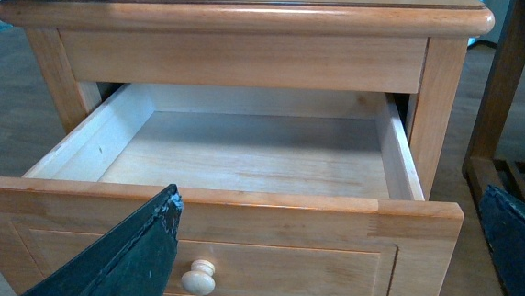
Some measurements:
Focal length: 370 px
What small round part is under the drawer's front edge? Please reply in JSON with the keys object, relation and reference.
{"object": "round knob", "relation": "under", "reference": "drawer front"}
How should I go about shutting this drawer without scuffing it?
Push the middle of the drawer front gently and straight inward until it closes.
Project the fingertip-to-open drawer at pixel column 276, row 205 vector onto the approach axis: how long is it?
In the gripper's forward direction, the gap from the tips to the open drawer at pixel column 276, row 205 measures 10.5 cm.
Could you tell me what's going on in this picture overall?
A piece of wooden furniture stands with its drawer pulled open, showing a pale, empty interior. Below the drawer front is a wooden panel with a round knob. Dark gripper fingers reach in from the lower left and right edges.
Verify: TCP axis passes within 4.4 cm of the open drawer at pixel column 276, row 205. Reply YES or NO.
NO
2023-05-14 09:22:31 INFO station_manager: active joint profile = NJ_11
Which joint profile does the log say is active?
The active joint profile is NJ_11.
